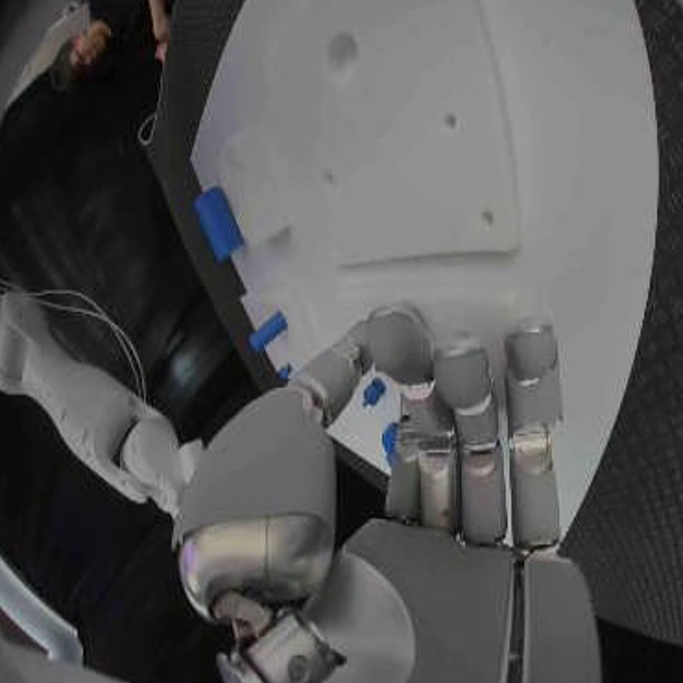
Input: From where the camera stands, is the spot at <307, 340> or the spot at <515, 309> closer?
Output: the spot at <515, 309>
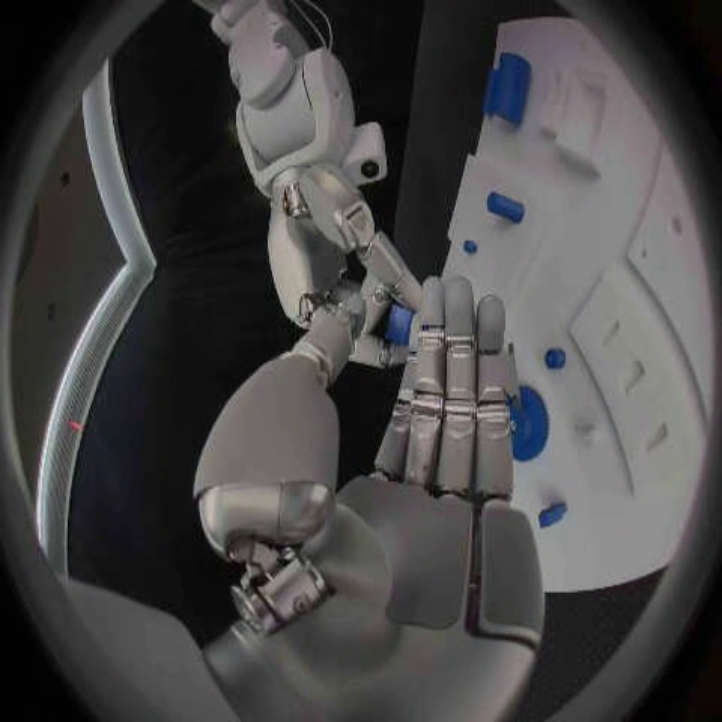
Input: From where the camera stands, is the spot at <534, 247> or the spot at <453, 260> closer?
Output: the spot at <534, 247>
